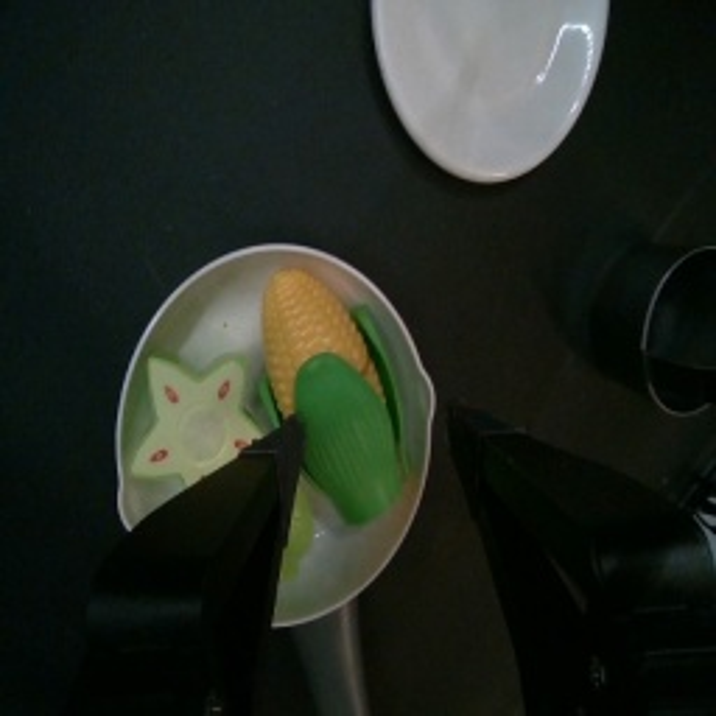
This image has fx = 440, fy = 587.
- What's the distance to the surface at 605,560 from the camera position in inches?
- 2.8 inches.
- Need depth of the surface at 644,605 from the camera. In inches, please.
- Maybe 2.8 inches.
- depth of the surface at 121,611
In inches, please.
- Its depth is about 2.7 inches.
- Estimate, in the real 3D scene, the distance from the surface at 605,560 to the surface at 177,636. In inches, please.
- roughly 2.7 inches
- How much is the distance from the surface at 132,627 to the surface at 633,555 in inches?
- Best guess: 3.2 inches.
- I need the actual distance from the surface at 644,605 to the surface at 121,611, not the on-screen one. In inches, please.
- Approximately 3.3 inches.
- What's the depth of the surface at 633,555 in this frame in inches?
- Depth: 2.8 inches.
